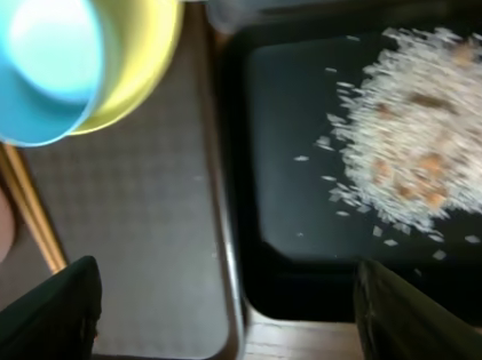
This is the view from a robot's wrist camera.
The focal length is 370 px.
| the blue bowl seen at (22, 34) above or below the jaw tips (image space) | Above |
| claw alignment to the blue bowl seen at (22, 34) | Left by 154 mm, up by 37 mm |
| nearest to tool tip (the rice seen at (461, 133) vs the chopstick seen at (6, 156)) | The rice |
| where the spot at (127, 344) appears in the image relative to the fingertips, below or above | Below |
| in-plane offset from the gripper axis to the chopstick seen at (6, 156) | Left by 185 mm, down by 60 mm |
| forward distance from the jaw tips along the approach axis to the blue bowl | 219 mm |
